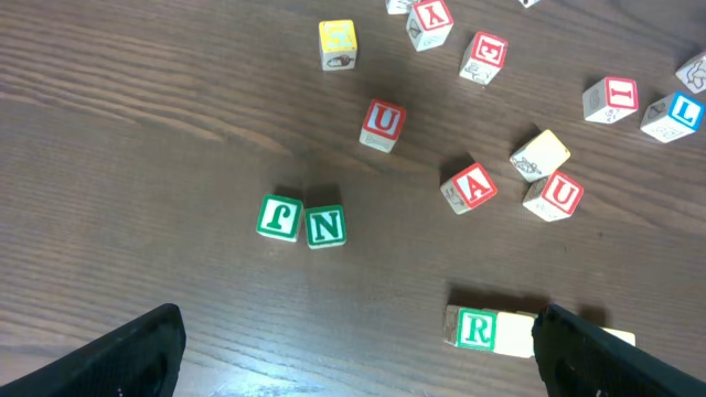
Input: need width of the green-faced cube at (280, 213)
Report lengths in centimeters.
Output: 3.0 centimeters.
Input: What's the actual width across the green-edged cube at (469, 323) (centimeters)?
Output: 3.8 centimeters.
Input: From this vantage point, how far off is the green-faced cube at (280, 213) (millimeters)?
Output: 273 millimeters.
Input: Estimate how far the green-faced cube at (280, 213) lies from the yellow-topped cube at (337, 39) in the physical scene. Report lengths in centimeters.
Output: 15.7 centimeters.
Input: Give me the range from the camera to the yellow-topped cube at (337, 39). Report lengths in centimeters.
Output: 30.6 centimeters.
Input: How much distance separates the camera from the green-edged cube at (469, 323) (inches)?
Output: 10.6 inches.
